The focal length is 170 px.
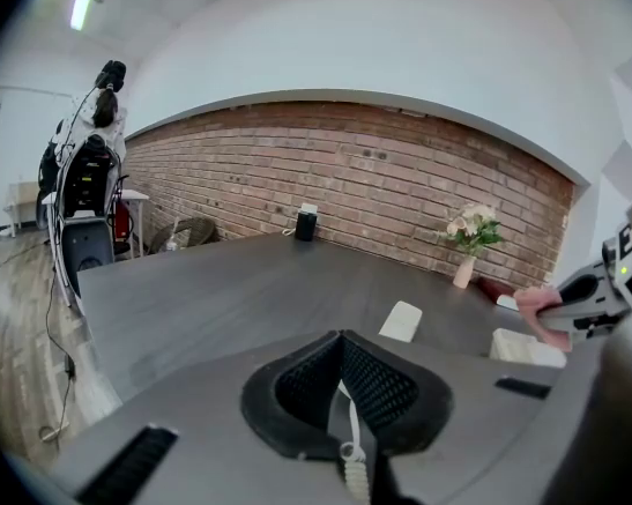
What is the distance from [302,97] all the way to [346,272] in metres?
0.845

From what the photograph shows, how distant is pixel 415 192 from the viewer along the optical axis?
0.647 m

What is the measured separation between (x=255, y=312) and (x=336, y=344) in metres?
0.196

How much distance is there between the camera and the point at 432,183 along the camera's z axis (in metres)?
0.610

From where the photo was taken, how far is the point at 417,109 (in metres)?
0.510

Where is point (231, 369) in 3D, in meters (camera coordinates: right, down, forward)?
(-0.093, 0.126, 0.164)

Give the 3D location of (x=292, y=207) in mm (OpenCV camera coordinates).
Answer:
(-121, -231, 875)

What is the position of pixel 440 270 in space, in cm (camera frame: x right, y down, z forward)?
(55.8, 9.1, 66.4)

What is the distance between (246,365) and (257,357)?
0.014 metres

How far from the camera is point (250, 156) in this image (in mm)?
922

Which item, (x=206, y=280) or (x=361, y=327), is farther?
(x=206, y=280)

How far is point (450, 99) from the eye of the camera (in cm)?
39.8

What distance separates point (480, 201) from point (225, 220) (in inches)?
55.02

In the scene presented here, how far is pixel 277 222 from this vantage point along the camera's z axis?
92.4 cm

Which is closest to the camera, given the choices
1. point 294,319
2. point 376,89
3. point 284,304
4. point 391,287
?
point 294,319

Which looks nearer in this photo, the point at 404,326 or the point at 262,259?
the point at 404,326

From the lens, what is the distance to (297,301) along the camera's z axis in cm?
31.7

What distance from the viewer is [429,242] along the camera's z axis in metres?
0.664

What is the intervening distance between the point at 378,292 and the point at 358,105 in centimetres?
83.6

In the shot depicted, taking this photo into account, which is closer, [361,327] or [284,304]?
[361,327]

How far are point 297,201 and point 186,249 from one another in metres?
0.574

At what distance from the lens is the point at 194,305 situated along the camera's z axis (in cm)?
23.6

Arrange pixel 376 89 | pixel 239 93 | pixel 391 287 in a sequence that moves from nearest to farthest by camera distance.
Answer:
pixel 391 287
pixel 376 89
pixel 239 93
